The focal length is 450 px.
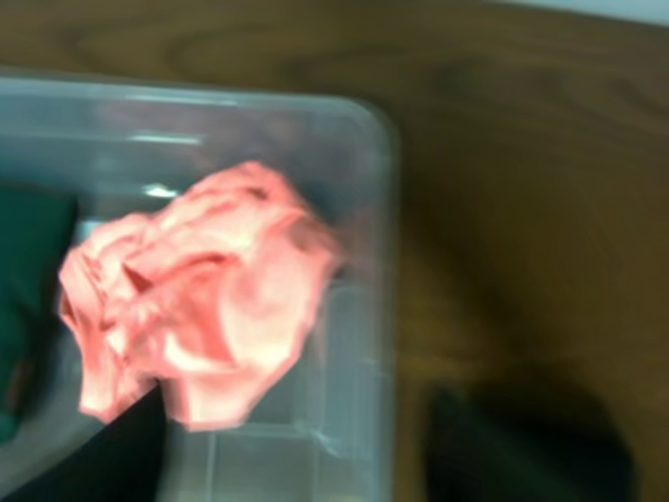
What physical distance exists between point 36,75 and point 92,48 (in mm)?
52

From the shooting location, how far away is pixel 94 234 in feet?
0.920

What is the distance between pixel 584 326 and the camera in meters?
0.380

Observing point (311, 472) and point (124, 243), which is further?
point (311, 472)

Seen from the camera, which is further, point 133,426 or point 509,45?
point 509,45

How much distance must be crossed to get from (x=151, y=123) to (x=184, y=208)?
0.173 feet

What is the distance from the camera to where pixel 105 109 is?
234 millimetres

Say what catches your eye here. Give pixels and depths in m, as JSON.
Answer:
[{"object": "pink cloth", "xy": [206, 307], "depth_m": 0.252}]

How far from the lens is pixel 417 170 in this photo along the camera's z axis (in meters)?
0.390

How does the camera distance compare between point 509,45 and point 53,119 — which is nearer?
point 53,119

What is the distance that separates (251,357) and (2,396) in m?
0.161

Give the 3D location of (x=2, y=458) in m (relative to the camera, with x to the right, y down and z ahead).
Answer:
(-0.231, 0.144, 0.295)

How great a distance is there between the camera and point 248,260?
10.17 inches

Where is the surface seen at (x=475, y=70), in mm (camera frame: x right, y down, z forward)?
(128, -164, 419)

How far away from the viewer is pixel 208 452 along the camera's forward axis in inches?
12.39

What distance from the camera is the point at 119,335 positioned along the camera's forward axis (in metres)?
0.260

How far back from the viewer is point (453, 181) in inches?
15.45

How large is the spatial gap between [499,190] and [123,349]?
1.045 feet
